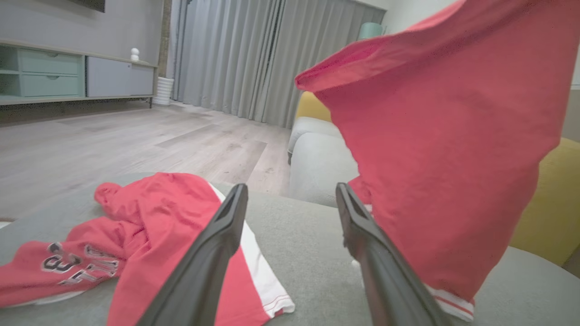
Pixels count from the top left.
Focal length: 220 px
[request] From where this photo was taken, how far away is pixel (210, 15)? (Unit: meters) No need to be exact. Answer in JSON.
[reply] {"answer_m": 3.2}
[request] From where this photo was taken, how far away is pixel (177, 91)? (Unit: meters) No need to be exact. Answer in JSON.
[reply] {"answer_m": 3.5}
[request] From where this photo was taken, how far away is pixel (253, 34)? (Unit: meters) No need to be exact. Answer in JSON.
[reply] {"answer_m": 3.3}
